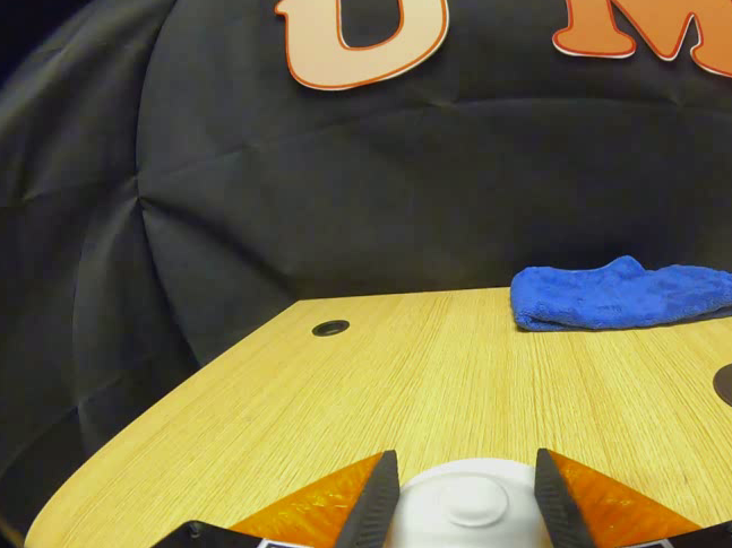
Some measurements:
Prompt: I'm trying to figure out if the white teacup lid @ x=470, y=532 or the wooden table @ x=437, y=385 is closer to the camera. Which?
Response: white teacup lid

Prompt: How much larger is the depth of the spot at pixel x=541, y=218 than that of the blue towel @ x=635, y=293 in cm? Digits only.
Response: 12.7

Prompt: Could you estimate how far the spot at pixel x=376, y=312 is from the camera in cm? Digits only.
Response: 56.7

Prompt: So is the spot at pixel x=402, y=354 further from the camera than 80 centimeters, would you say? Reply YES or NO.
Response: NO.

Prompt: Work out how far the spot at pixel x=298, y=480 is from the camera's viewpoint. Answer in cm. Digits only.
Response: 22.0

